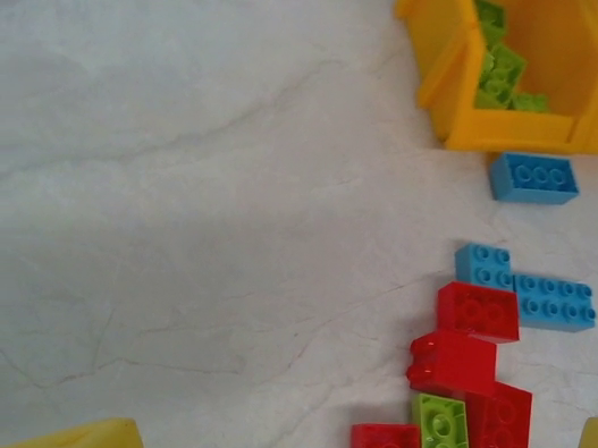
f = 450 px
Suppose the image is mirrored across its horizontal midline. Is the loose bricks located at column 465, row 397 then right or left of centre? right
To approach the loose bricks located at column 465, row 397 from its side facing away from the gripper, should you come in from the right or left, in the camera's view? right
